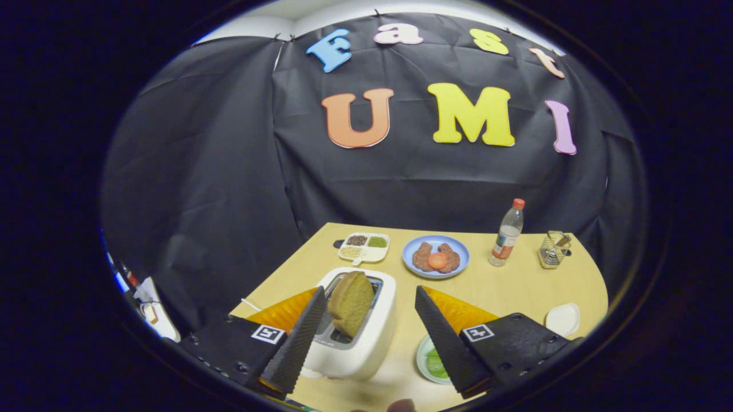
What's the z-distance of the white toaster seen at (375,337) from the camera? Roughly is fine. ~7 inches
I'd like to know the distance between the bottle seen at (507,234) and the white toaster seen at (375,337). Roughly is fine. ~18 inches
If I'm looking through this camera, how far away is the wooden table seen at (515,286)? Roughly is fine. ~14 inches
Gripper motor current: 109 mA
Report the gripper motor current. 109 mA.
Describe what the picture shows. A fisheye view shows two black and orange gripper fingers over a light wooden table with a toaster holding bread, dishes of food and a bottle, in front of a black curtain with colourful letters.
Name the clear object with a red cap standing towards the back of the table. A plastic bottle.
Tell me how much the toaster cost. Can't tell from the photo.
